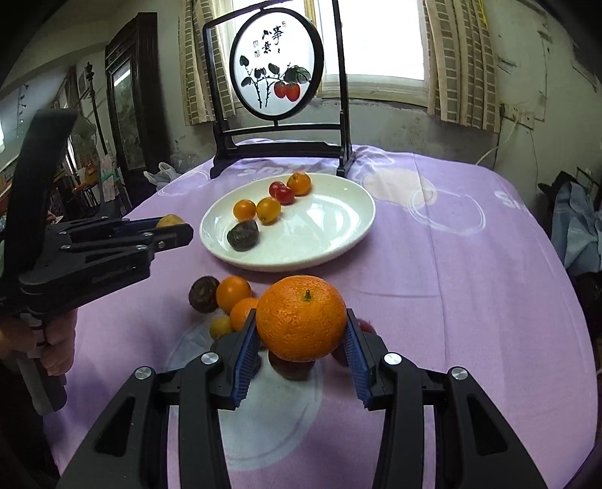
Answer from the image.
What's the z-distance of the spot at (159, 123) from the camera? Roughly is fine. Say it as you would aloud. one thousand two hundred two millimetres
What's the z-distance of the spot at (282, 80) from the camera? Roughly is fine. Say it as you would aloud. four hundred three millimetres
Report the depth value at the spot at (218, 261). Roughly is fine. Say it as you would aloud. three hundred millimetres
